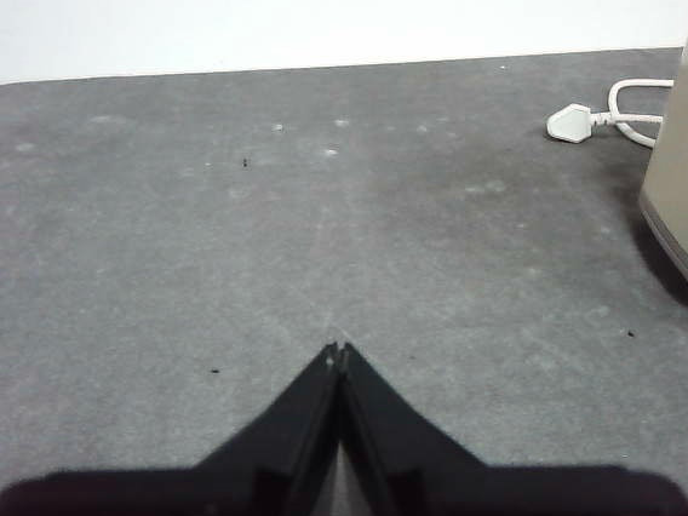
Measured in 3D, the distance from pixel column 405, row 113 to the toaster at column 687, row 165 is 303 mm.
Measured in 3D, the distance from pixel column 407, row 356 to pixel column 21, row 412 is 187 mm.
Measured in 3D, the distance from pixel column 442, row 252 to pixel column 628, row 380 is 132 mm.
Measured in 3D, the distance from pixel column 514, row 285 to pixel column 462, row 430 is 115 mm.
The camera sees pixel column 442, row 252 at a depth of 360 mm.
In the comparison between pixel column 21, row 412 and the toaster at column 687, row 165, the closer to the camera is pixel column 21, row 412.
Pixel column 407, row 356 has a depth from the camera of 284 mm.
